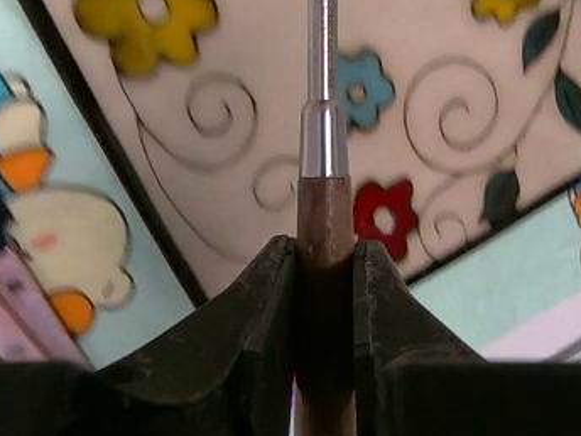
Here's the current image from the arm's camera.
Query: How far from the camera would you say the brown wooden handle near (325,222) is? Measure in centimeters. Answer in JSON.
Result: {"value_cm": 13.0}
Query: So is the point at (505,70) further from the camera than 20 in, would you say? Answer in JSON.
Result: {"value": false}
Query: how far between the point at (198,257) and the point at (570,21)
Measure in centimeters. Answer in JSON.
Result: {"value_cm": 19.0}
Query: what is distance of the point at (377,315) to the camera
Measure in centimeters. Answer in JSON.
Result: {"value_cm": 9.8}
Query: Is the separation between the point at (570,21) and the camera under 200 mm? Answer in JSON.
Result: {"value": false}
